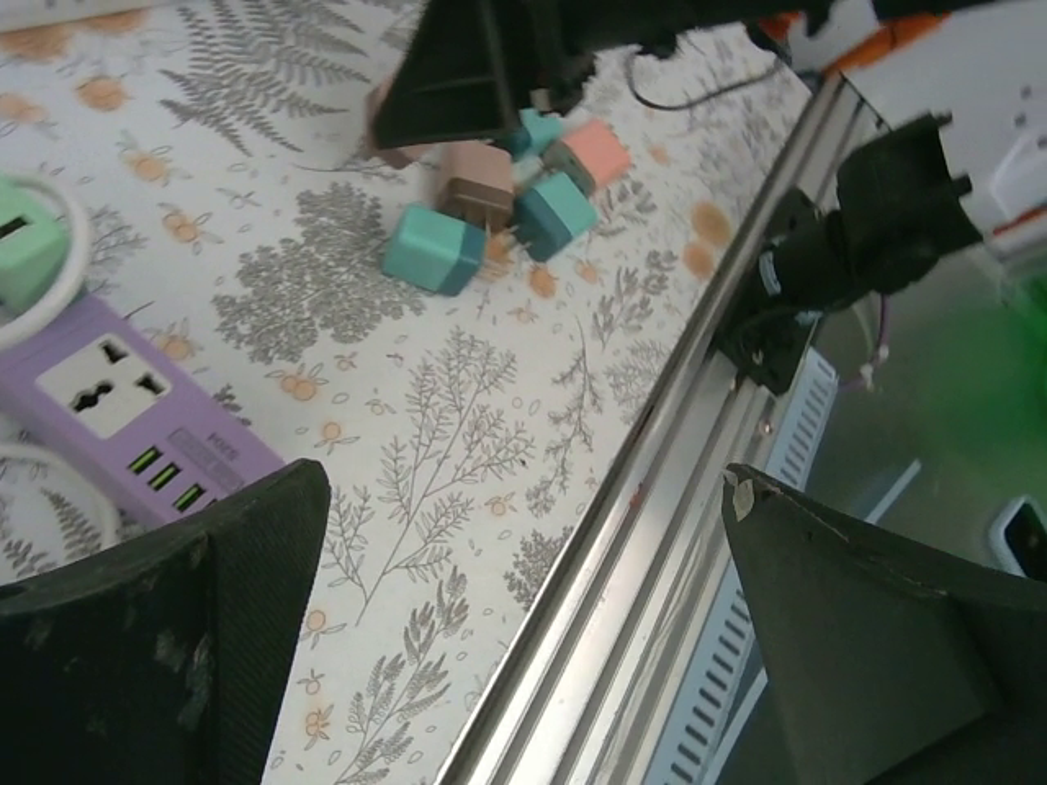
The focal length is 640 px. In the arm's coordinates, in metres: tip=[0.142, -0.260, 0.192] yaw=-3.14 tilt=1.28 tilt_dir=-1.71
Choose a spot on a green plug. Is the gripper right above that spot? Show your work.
Green plug: at (35, 241)
Where the gripper would land: (356, 560)
Offset right in the picture ≈ -0.134 m
Offset up in the picture ≈ 0.085 m
Picture right, in the arm's axes = (cos(yaw), sin(yaw)) = (cos(-3.14), sin(-3.14)) = (-1.000, -0.002)
Picture up, in the arm's axes = (-sin(yaw), cos(yaw)) = (0.002, -1.000)
Move = offset right × picture right + offset up × picture up = -0.134 × (-1.000, -0.002) + 0.085 × (0.002, -1.000) = (0.134, -0.085) m
Goal = tip + move = (0.142, -0.260) + (0.134, -0.085) = (0.276, -0.345) m
Length of the move = √(0.134² + (-0.085)²) = 0.159 m
Lined up (within 0.02 m)? 0.159 ≥ 0.02, so no
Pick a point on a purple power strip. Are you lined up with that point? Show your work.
Purple power strip: at (89, 385)
Where the gripper would land: (356, 560)
Offset right in the picture ≈ -0.117 m
Offset up in the picture ≈ 0.054 m
Picture right, in the arm's axes = (cos(yaw), sin(yaw)) = (cos(-3.14), sin(-3.14)) = (-1.000, -0.002)
Picture up, in the arm's axes = (-sin(yaw), cos(yaw)) = (0.002, -1.000)
Move = offset right × picture right + offset up × picture up = -0.117 × (-1.000, -0.002) + 0.054 × (0.002, -1.000) = (0.117, -0.054) m
Goal = tip + move = (0.142, -0.260) + (0.117, -0.054) = (0.259, -0.314) m
Length of the move = √(0.117² + (-0.054)²) = 0.129 m
Lined up (within 0.02 m)? 0.129 ≥ 0.02, so no
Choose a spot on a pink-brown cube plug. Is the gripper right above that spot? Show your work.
Pink-brown cube plug: at (475, 195)
Where the gripper would land: (356, 560)
Offset right in the picture ≈ 0.040 m
Offset up in the picture ≈ 0.204 m
Picture right, in the arm's axes = (cos(yaw), sin(yaw)) = (cos(-3.14), sin(-3.14)) = (-1.000, -0.002)
Picture up, in the arm's axes = (-sin(yaw), cos(yaw)) = (0.002, -1.000)
Move = offset right × picture right + offset up × picture up = 0.040 × (-1.000, -0.002) + 0.204 × (0.002, -1.000) = (-0.040, -0.204) m
Goal = tip + move = (0.142, -0.260) + (-0.040, -0.204) = (0.102, -0.464) m
Length of the move = √((-0.040)² + (-0.204)²) = 0.208 m
Lined up (within 0.02 m)? 0.208 ≥ 0.02, so no
